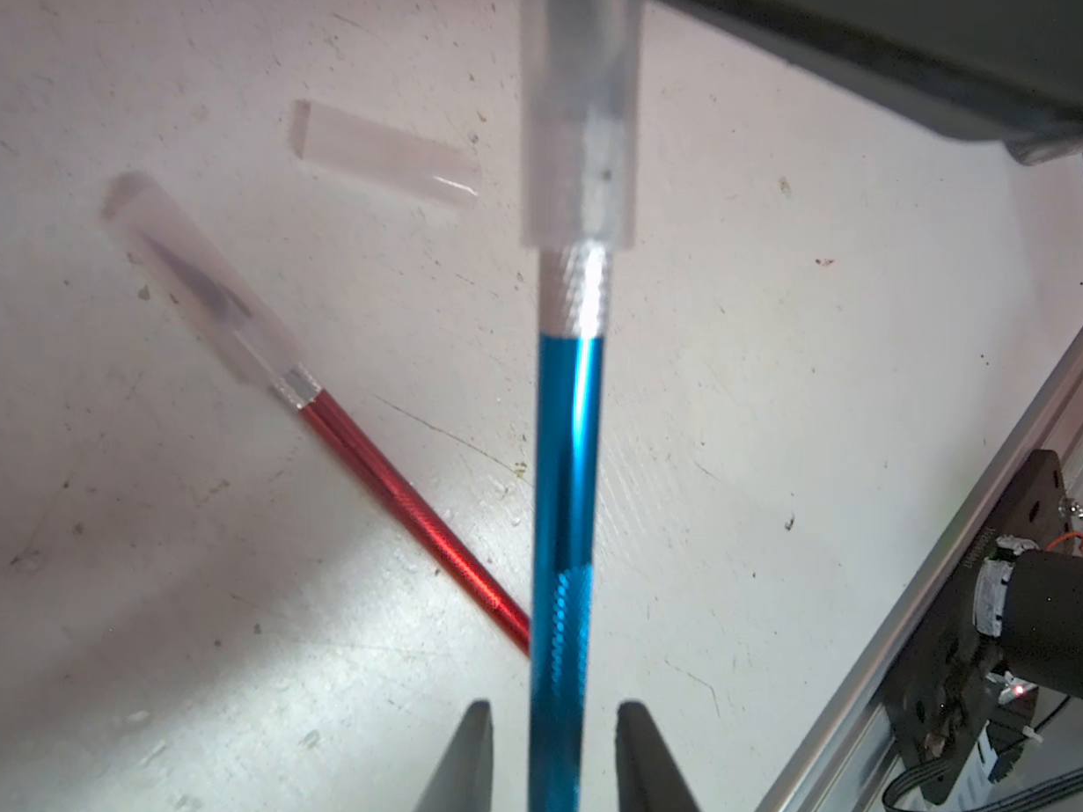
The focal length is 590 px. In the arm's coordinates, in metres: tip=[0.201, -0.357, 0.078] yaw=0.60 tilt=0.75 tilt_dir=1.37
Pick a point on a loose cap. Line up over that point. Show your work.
Loose cap: pixel (384, 154)
Spot straight below the gripper: (555, 738)
Error right in the picture ≈ -0.010 m
Error up in the picture ≈ 0.108 m
Picture right, in the arm's axes = (cos(yaw), sin(yaw)) = (cos(0.60), sin(0.60)) = (0.825, 0.565)
Picture up, in the arm's axes = (-sin(yaw), cos(yaw)) = (-0.565, 0.825)
Move = error right · picture right + error up · picture up = -0.010 · (0.825, 0.565) + 0.108 · (-0.565, 0.825) = (-0.069, 0.083) m
Goal = tip + move = (0.201, -0.357) + (-0.069, 0.083) = (0.132, -0.274) m
Length of the move = √((-0.069)² + 0.083²) = 0.108 m
Lined up before moving (within 0.02 m)? 0.108 ≥ 0.02, so no
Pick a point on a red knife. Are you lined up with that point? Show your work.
Red knife: pixel (411, 517)
Spot straight below the gripper: (555, 738)
Error right in the picture ≈ -0.003 m
Error up in the picture ≈ 0.026 m
Picture right, in the arm's axes = (cos(yaw), sin(yaw)) = (cos(0.60), sin(0.60)) = (0.825, 0.565)
Picture up, in the arm's axes = (-sin(yaw), cos(yaw)) = (-0.565, 0.825)
Move = error right · picture right + error up · picture up = -0.003 · (0.825, 0.565) + 0.026 · (-0.565, 0.825) = (-0.017, 0.020) m
Goal = tip + move = (0.201, -0.357) + (-0.017, 0.020) = (0.184, -0.337) m
Length of the move = √((-0.017)² + 0.020²) = 0.026 m
Lined up (within 0.02 m)? 0.026 ≥ 0.02, so no
